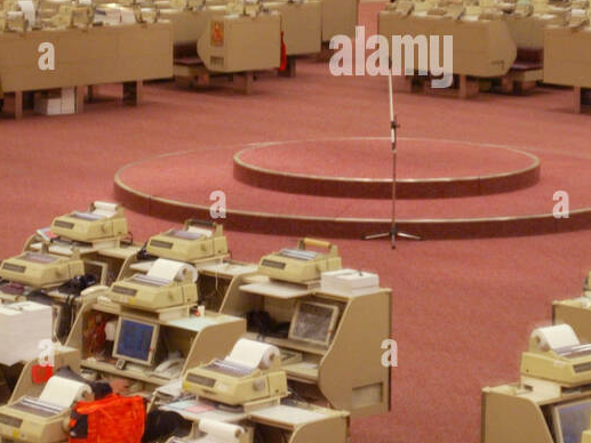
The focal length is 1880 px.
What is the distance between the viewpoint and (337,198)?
1574cm

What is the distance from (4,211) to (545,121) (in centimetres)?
712

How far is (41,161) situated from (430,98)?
19.2 ft

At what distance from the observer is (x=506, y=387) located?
834cm

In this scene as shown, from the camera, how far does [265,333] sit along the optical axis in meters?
10.3

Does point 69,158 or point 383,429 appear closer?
point 383,429

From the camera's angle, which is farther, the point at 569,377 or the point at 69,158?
the point at 69,158

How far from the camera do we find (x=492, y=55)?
21.7 m

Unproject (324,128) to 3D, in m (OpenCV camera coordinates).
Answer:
(0.30, -0.97, 19.55)

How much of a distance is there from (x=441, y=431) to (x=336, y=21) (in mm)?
15576

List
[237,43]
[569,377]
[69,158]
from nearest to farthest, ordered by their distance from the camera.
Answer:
[569,377] < [69,158] < [237,43]

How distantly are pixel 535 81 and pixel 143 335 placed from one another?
13.4 m

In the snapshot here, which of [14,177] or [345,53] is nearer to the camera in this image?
[14,177]

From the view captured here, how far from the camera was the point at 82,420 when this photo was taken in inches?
307

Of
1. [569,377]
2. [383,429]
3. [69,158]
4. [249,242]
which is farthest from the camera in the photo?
[69,158]

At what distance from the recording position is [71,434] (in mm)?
7808

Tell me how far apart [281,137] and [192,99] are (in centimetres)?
318

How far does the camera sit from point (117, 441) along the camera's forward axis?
309 inches

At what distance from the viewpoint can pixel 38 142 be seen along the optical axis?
18826mm

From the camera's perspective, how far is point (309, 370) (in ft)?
32.5

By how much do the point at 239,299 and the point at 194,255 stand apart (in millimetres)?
435

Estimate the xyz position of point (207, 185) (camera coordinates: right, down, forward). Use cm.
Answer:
(-75, -31, 1616)

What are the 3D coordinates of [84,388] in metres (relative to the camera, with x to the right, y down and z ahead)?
(-0.88, 0.69, 7.94)
